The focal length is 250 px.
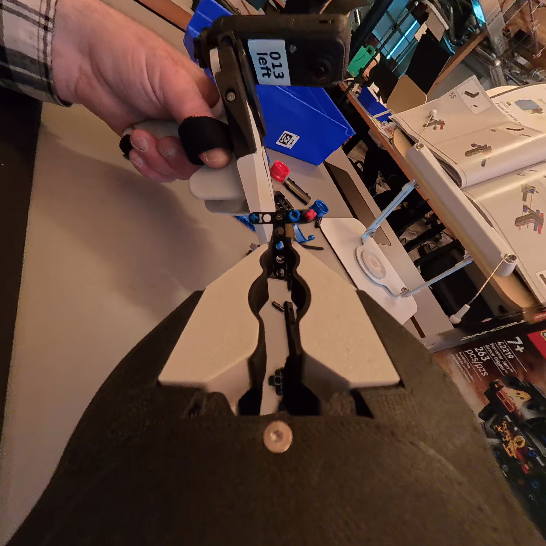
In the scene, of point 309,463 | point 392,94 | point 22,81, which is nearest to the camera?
point 309,463

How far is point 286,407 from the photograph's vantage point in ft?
0.716

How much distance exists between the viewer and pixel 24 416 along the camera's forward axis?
13.7 cm

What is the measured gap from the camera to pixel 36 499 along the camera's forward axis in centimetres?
12.6

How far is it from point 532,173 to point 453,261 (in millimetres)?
1138

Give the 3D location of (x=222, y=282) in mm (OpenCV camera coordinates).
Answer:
(-20, 3, 99)

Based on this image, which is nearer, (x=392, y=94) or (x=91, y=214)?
(x=91, y=214)

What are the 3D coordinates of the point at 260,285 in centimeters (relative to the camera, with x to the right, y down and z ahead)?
(-0.5, 0.5, 10.0)

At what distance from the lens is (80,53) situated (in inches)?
6.70

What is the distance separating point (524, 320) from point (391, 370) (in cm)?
25.8

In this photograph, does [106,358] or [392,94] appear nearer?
[106,358]

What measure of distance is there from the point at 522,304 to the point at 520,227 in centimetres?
9.1

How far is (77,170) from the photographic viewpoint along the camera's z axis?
22.6cm

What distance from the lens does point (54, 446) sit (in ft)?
0.452

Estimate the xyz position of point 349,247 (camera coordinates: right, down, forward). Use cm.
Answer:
(13.9, -4.7, 44.2)

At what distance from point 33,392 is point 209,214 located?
0.210m

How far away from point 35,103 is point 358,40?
3.500 ft

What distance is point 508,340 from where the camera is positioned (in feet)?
0.736

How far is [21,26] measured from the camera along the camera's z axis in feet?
0.514

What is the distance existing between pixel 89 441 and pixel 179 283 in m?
0.180

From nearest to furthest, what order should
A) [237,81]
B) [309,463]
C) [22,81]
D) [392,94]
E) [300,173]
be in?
[309,463] → [237,81] → [22,81] → [300,173] → [392,94]

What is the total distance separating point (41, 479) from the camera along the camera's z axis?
0.426 feet

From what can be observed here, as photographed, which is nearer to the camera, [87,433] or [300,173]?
[87,433]
